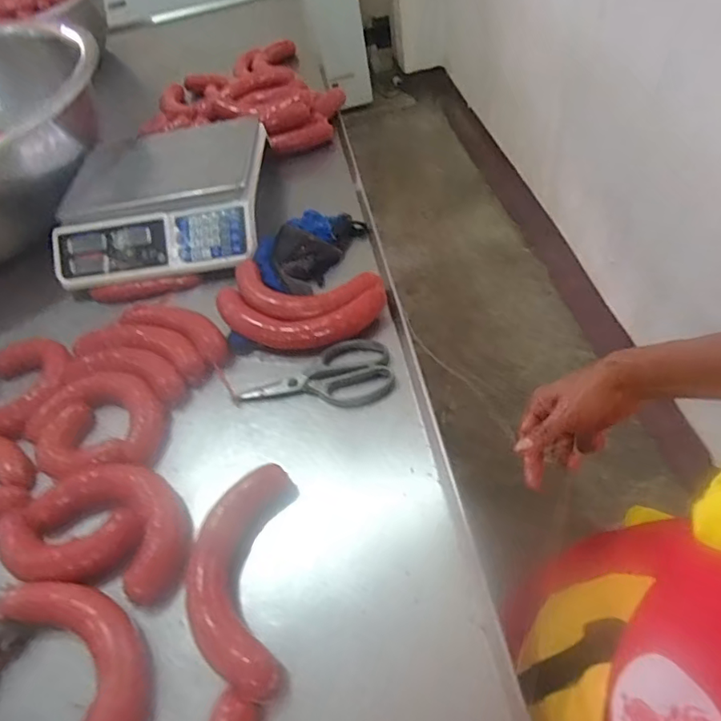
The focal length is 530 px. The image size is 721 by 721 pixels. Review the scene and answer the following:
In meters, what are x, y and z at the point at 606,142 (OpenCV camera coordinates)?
(0.648, -0.574, 1.387)

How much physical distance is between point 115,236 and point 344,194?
1.545 ft

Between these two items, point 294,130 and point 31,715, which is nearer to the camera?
point 31,715

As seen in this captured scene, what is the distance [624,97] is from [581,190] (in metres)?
0.376

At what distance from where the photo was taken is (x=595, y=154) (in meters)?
1.455

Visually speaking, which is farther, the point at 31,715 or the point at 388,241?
the point at 388,241

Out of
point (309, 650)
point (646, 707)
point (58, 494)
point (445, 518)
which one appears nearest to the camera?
point (646, 707)

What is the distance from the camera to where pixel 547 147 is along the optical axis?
5.398 ft

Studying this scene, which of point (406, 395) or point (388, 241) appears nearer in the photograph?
point (406, 395)

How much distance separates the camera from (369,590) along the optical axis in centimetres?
50.3

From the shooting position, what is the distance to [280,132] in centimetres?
100.6

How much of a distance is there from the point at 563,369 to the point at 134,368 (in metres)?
1.269

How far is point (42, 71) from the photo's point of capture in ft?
3.682

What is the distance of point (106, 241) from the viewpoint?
81.6cm

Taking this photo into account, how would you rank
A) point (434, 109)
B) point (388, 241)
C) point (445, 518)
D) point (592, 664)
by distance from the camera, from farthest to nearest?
point (434, 109) → point (388, 241) → point (445, 518) → point (592, 664)

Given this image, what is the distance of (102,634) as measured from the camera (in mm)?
497

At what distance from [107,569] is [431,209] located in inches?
70.57

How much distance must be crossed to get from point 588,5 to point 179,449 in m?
1.232

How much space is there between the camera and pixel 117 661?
0.484 metres

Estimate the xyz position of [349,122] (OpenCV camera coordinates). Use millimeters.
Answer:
(-52, -1140, 2520)

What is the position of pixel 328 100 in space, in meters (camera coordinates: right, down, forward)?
(-0.063, -0.502, 1.015)

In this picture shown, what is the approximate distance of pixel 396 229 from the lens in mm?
2169
